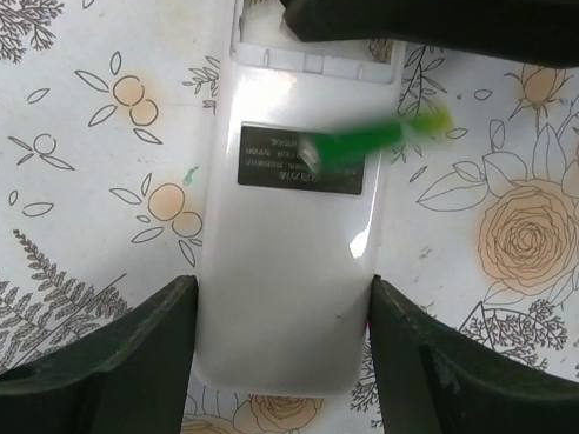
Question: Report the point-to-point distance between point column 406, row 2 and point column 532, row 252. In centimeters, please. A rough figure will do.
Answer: 10 cm

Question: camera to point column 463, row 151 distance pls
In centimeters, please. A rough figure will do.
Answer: 16 cm

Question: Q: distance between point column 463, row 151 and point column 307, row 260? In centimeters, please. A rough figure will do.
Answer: 7 cm

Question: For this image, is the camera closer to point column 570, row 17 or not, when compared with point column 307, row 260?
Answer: yes

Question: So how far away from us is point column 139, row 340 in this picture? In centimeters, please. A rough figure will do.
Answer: 9 cm

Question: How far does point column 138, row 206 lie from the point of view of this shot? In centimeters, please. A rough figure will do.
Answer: 15 cm

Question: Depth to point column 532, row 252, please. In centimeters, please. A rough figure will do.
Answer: 17 cm

